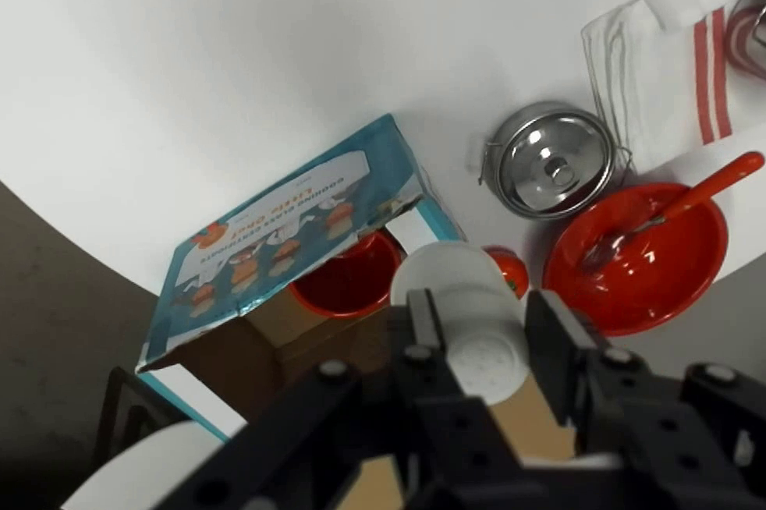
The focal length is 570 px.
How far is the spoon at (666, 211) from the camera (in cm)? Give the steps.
Real size: about 16.7 cm
Endpoints: (579, 267), (758, 153)
Size in pixels = sqrt((758 - 579)^2 + (267 - 153)^2) = 212 px
Distance = focal length * real size / size in pixels = 570 * 16.7 / 212 = 44.9 cm
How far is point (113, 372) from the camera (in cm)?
150.2
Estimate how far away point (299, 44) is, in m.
0.432
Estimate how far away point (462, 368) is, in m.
0.164
